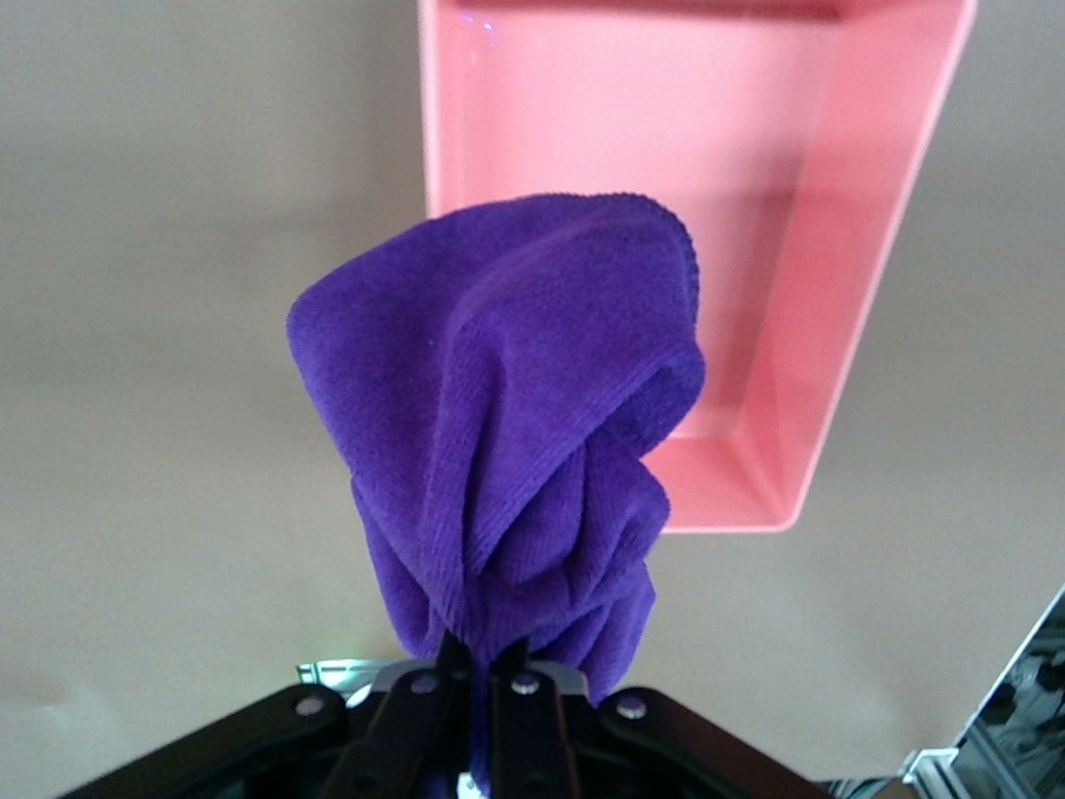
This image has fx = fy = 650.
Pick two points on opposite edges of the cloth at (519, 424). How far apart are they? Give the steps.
Actual size: about 8.3 cm
Endpoints: (302, 377), (648, 453)
Apparent size = sqrt((648 - 302)^2 + (453 - 377)^2) = 354 px
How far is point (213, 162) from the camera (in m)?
0.384
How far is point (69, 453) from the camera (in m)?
0.485
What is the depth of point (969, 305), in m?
0.474
